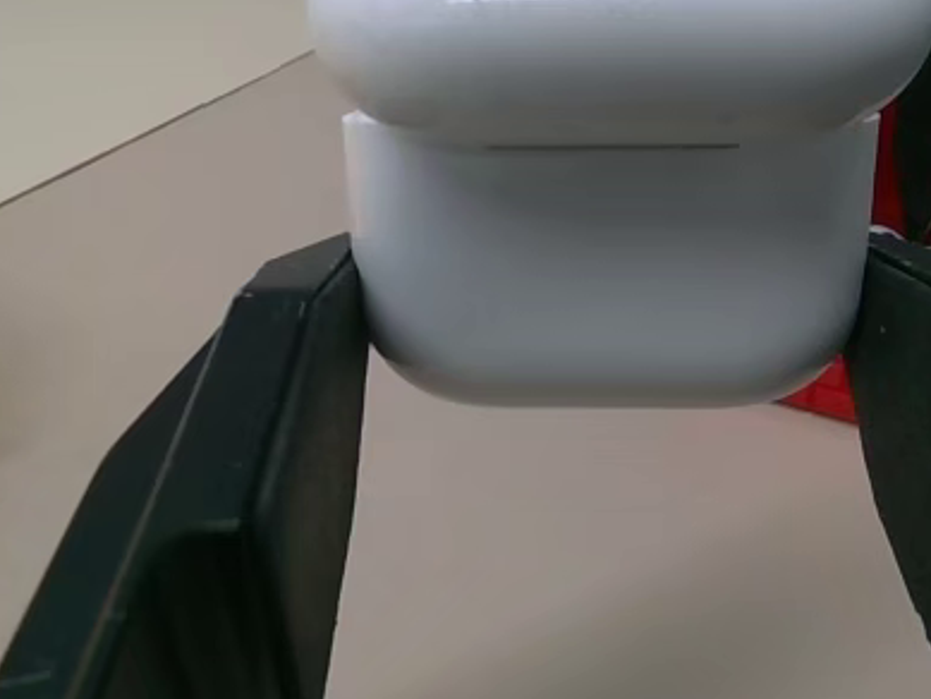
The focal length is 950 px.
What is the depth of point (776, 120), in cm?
7.3
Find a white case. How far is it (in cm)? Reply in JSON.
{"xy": [616, 140], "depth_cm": 7.6}
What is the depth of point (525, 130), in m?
0.07
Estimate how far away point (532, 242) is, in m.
0.08
